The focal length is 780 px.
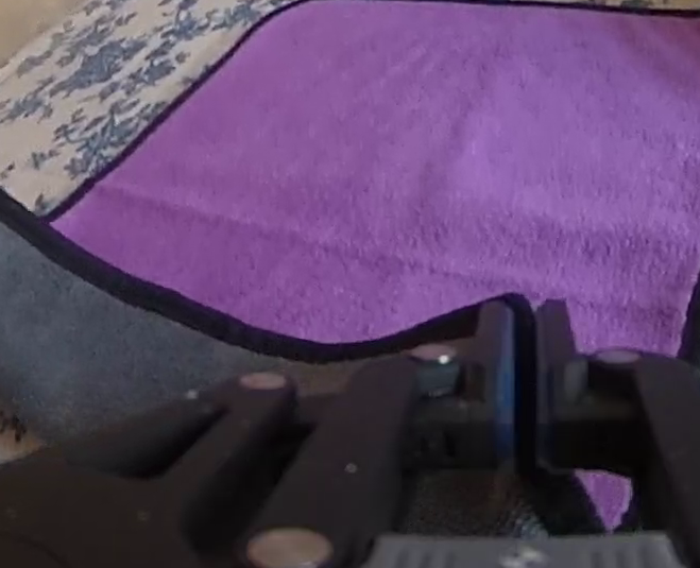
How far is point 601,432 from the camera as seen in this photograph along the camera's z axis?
9.1 centimetres

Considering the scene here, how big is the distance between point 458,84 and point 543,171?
7.9 centimetres

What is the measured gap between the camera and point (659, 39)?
34.0cm

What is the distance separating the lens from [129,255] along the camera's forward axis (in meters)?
0.331

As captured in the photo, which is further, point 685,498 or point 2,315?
point 2,315

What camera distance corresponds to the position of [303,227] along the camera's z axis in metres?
0.313

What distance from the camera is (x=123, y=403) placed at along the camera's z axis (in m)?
0.210

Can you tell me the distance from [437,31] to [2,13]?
46.7cm

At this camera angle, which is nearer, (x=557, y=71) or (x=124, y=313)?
(x=124, y=313)

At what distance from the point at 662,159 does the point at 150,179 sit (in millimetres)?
231

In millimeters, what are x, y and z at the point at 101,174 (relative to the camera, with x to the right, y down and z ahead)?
(-126, -50, 380)

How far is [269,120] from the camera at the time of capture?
37.3 centimetres

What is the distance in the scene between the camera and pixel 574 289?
10.02 inches

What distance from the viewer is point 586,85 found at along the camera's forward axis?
1.086ft

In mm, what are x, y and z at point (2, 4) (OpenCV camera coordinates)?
(-343, -242, 665)

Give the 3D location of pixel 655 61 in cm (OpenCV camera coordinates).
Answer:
(13.8, -10.0, 32.8)

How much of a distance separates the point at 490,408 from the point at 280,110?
30.3cm

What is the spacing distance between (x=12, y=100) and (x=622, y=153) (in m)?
0.395

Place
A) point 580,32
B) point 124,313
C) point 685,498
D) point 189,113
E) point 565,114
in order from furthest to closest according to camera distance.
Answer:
point 189,113
point 580,32
point 565,114
point 124,313
point 685,498

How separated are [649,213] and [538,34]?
5.69 inches

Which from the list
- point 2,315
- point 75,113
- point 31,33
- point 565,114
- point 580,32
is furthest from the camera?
point 31,33

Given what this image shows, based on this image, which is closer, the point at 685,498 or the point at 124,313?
the point at 685,498

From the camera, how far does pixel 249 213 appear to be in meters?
0.328
